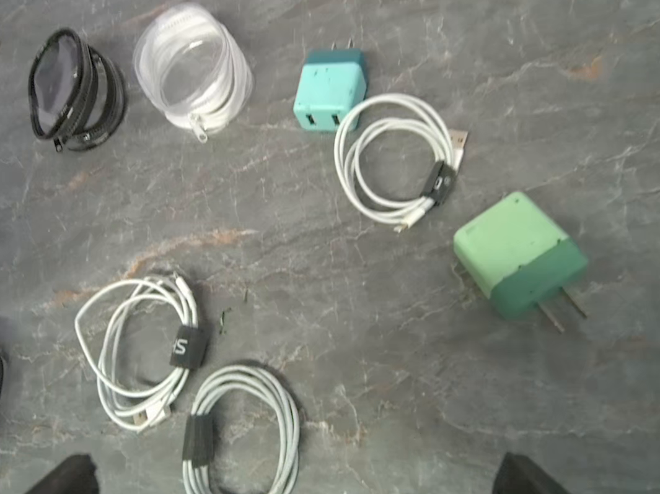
To line the teal adapter located at (333, 84) up horizontally with the green adapter located at (519, 254) in the image, which way should it not slide, left or right? Answer: left
If the camera pans steadily, which direction, right or left, keeps the green adapter located at (519, 254) in view the longest? Answer: right
